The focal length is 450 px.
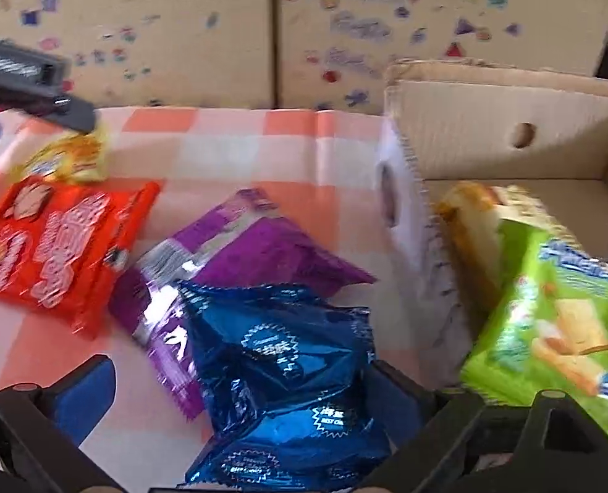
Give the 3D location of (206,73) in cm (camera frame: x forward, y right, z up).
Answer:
(34.4, -7.4, 13.8)

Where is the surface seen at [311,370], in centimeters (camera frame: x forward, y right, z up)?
(11.8, 0.2, -3.2)

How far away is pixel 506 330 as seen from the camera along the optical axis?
0.140 meters

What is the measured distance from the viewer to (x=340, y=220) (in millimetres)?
271

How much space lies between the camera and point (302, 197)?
284 millimetres

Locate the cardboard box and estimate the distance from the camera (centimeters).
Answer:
(523,138), 26.3 centimeters

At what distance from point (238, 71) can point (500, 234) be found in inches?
9.67

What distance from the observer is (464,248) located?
21.7cm

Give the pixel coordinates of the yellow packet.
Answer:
[65,157]

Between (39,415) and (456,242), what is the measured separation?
0.663ft

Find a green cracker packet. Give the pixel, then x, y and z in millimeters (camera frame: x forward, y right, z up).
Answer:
[554,324], at (144, 90, -26)

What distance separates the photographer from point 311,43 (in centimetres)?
32.1

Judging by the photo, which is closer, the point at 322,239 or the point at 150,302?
the point at 150,302

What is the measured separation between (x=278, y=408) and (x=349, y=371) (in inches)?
0.86

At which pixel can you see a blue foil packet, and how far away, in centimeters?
[288,379], 11.6 centimeters

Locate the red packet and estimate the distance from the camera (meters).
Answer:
[59, 250], 0.213 meters

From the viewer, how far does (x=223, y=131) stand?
333 millimetres

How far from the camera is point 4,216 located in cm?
23.0

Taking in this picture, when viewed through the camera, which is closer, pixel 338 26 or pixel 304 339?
pixel 304 339

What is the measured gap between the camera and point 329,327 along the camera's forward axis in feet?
0.412

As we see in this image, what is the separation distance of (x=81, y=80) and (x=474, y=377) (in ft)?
1.221

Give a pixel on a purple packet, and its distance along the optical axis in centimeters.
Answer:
(239,256), 20.4 centimeters

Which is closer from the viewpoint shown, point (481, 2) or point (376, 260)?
point (376, 260)
